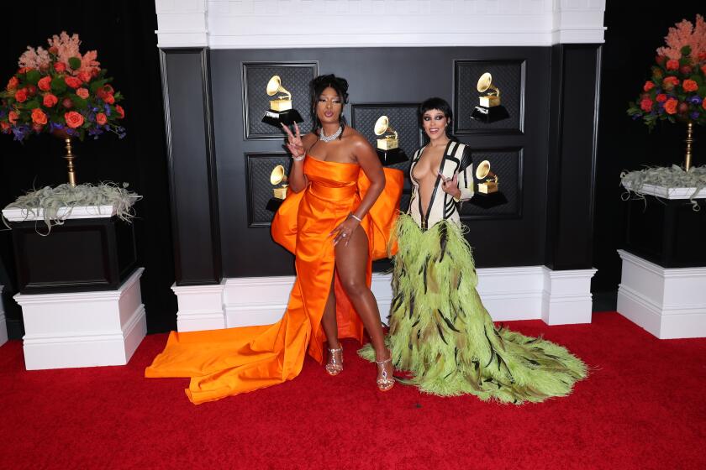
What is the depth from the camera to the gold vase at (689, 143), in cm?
390.0
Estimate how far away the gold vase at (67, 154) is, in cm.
363.7
